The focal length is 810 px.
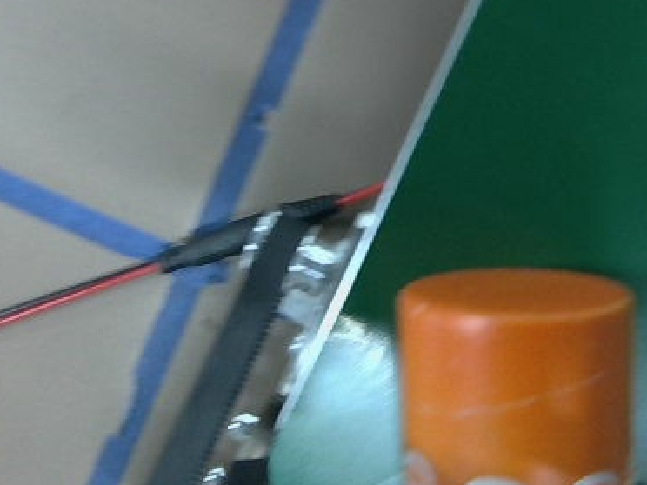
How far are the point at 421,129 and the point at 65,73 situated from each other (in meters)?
0.135

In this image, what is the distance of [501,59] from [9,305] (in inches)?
7.20

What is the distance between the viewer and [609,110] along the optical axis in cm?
17.0

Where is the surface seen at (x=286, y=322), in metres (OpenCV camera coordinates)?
(-0.010, 0.021, 0.214)

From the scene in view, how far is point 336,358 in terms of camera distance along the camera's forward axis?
0.186m

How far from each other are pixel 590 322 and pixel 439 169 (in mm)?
51

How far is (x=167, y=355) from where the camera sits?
0.269 metres

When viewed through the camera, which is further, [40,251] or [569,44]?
[40,251]

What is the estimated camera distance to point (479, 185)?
0.578ft

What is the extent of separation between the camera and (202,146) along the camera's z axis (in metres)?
0.258

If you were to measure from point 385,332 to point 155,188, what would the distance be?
0.109 meters

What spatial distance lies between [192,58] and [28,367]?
0.114 m

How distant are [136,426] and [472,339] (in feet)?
0.530

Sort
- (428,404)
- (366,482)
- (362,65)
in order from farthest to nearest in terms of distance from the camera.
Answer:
(362,65)
(366,482)
(428,404)

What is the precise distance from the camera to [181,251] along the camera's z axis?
0.842 ft

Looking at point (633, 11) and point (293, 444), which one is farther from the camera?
point (293, 444)

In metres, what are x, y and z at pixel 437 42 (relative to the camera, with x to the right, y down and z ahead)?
(0.035, -0.062, 0.244)

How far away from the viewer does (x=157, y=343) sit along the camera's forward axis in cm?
26.9

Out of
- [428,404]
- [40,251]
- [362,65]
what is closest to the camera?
[428,404]

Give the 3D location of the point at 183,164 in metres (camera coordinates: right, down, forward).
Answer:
(-0.044, -0.025, 0.259)

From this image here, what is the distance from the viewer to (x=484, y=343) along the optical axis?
0.470ft

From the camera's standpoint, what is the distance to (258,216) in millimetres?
251
